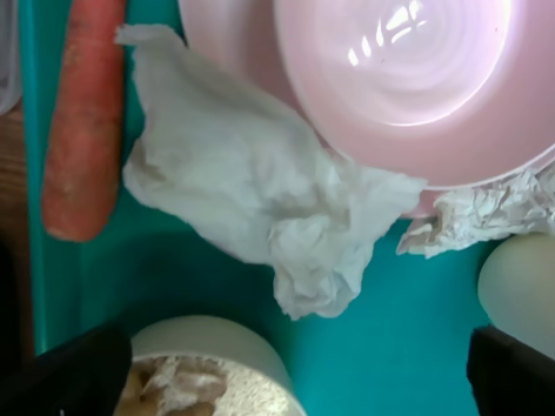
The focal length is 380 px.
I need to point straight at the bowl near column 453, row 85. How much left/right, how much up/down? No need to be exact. Roughly 69 mm to the right and 46 mm up.
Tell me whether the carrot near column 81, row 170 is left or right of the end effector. Left, as far as I can tell.
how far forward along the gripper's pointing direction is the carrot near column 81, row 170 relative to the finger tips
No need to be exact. Around 68 mm forward.
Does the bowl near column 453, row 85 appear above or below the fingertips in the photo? The bowl near column 453, row 85 appears above the fingertips in the photo.
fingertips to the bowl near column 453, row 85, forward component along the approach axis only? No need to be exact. Roughly 106 mm.
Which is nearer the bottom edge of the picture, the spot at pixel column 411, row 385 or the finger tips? The spot at pixel column 411, row 385 is closer to the bottom edge than the finger tips.
